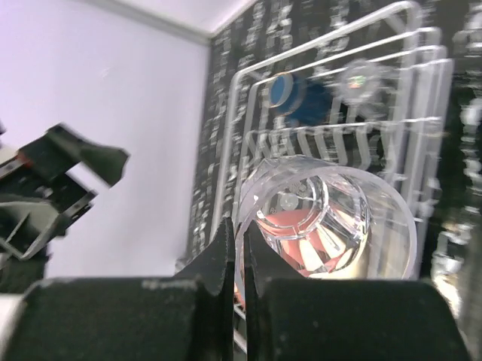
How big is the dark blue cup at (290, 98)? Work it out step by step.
Actual span: about 9.0 cm
Edge pixels: (270, 91), (329, 111)
Span in the image = sqrt((329 - 270)^2 + (111 - 91)^2) = 62 px
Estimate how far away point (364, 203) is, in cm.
15.3
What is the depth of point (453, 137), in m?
0.310
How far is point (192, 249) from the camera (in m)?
0.871
